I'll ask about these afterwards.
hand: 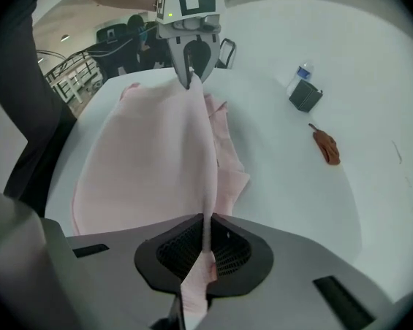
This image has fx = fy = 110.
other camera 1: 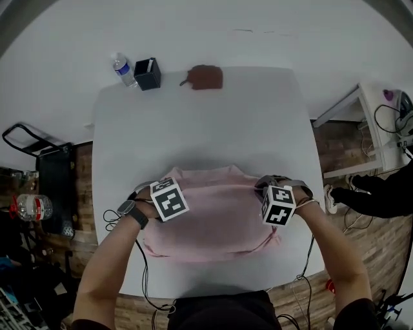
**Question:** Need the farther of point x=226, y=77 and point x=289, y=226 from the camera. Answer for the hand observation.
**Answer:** point x=226, y=77

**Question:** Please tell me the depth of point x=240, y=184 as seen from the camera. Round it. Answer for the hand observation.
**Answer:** about 21 cm

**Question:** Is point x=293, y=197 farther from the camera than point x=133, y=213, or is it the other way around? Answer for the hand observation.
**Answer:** point x=293, y=197

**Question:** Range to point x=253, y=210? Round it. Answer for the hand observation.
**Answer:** about 19 cm

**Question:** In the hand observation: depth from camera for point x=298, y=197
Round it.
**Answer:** about 21 cm

